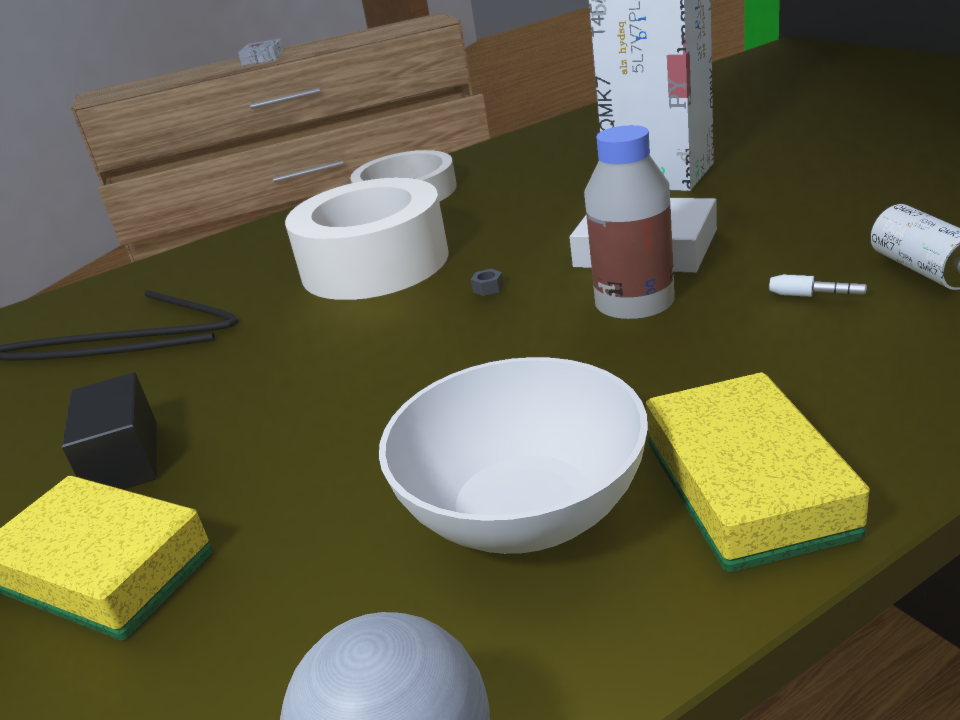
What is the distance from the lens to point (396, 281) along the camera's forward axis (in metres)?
0.63

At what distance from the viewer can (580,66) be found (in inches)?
172.86

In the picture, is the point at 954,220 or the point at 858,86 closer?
the point at 954,220

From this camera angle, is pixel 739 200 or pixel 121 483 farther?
pixel 739 200

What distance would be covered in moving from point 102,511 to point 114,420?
6.7 centimetres

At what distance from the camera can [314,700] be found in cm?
25.9

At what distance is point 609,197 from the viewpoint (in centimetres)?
50.9

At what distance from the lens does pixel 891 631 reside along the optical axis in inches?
50.09

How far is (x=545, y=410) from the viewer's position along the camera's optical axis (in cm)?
43.7

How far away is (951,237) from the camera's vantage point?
50.3cm

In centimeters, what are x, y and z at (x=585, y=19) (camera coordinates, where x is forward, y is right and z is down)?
(536.6, 64.6, -208.4)

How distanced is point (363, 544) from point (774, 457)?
0.613 feet

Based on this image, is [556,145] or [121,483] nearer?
[121,483]

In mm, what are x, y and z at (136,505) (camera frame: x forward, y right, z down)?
(412, -161, 68)

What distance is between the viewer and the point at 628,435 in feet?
1.30

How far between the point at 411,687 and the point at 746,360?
299 mm

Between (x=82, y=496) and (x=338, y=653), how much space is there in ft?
0.72

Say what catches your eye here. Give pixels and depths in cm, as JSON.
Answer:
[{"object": "bottle", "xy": [629, 227], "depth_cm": 51.3}, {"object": "bowl", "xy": [515, 452], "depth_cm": 43.6}]
